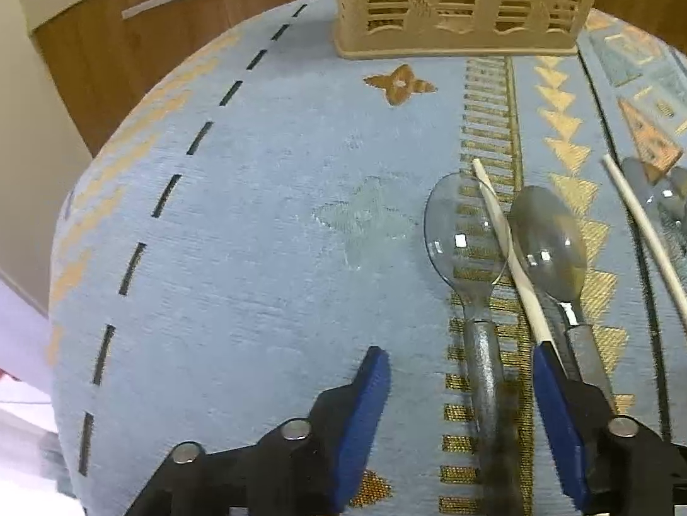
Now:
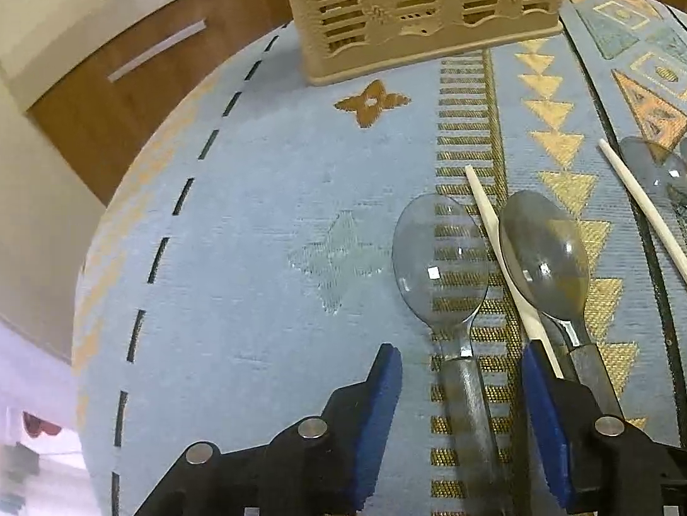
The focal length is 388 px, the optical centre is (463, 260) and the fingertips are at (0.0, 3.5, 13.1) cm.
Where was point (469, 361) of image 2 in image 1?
[486, 324]
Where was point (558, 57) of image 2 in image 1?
[572, 76]
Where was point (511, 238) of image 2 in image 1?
[521, 226]
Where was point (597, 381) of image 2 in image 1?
[590, 359]
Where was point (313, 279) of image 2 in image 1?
[337, 234]
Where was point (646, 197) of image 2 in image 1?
[641, 209]
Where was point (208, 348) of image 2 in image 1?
[216, 290]
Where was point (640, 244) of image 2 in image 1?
[633, 248]
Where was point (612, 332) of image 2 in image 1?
[606, 318]
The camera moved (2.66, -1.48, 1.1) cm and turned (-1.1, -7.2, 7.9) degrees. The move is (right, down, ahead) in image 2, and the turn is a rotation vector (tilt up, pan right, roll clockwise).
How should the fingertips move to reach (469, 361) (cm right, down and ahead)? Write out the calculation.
Match in image 1: (486, 324)
Lens distortion: small
Without the rotation = (486, 324) rotated by (1.1, 7.2, -7.9) degrees = (544, 310)
Shift in x = 544 - 469 = 75 px
Pixels from centre = 544 - 463 = 81 px
Depth = (focal length * move right - pixels from centre * move ahead) / shift = (388 * 2.66 - 81 * 1.1) / 75 = (1032.08 - 89.1) / 75 = 942.98 / 75 = 12.6 cm
Right of the camera = (x - centre x) * depth / focal length = (469 - 463) * 12.6 / 388 = 0.2 cm
Down from the camera = (y - centre y) * depth / focal length = (361 - 260) * 12.6 / 388 = 3.3 cm
Offset = (right, down, depth) - fingertips = (0.2, 3.3, 12.6) - (0.0, 3.5, 13.1) = (0.2, -0.2, -0.5) cm
Between the fingers? yes
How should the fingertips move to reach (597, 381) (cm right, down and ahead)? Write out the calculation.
Match in image 1: (590, 359)
Lens distortion: significant, but it mostly cancels in the depth
Without the rotation = (590, 359) rotated by (1.1, 7.2, -7.9) degrees = (659, 333)
Shift in x = 659 - 597 = 62 px
Pixels from centre = 659 - 463 = 196 px
Depth = (focal length * move right - pixels from centre * move ahead) / shift = (388 * 2.66 - 196 * 1.1) / 62 = (1032.08 - 215.6) / 62 = 816.48 / 62 = 13.2 cm
Right of the camera ≈ 4.9 cm
Down from the camera ≈ 4.4 cm
Offset = (right, down, depth) - fingertips = (4.9, 4.4, 13.2) - (0.0, 3.5, 13.1) = (4.9, 0.9, 0.1) cm
Between the fingers? maybe
